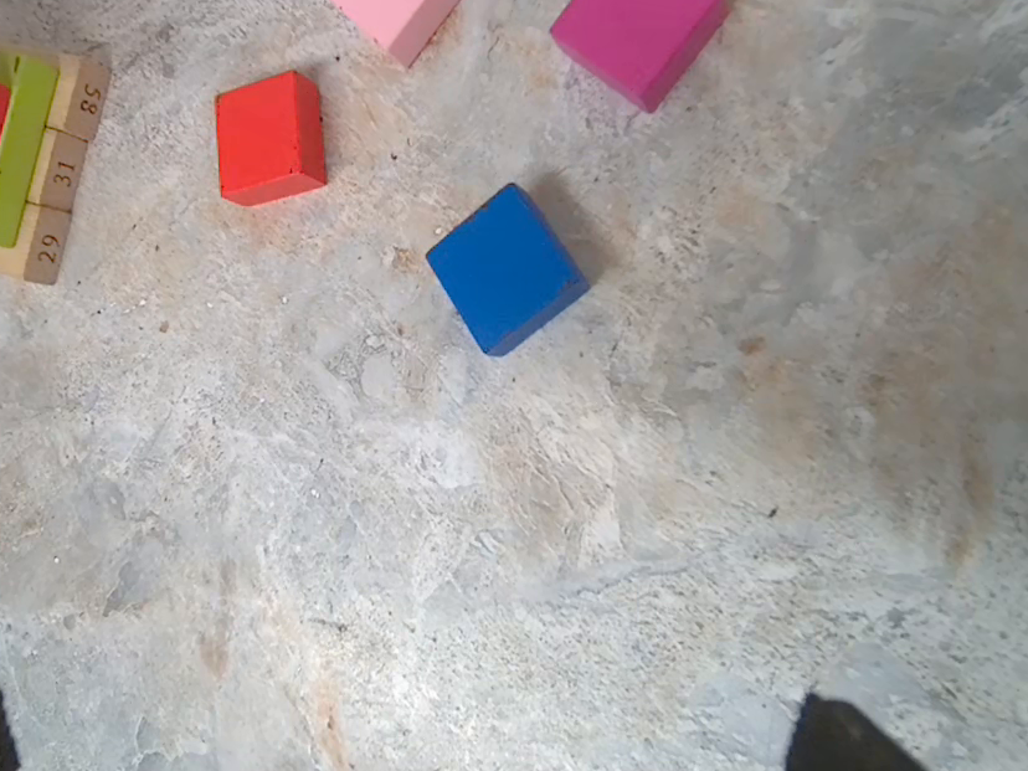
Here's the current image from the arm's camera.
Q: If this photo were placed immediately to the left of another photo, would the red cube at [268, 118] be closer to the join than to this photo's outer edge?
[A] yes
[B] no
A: B
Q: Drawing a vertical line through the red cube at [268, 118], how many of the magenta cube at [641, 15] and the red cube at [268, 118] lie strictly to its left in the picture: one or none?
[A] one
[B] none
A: B
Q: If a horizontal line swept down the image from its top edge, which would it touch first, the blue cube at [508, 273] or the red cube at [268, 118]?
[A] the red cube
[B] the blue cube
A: A
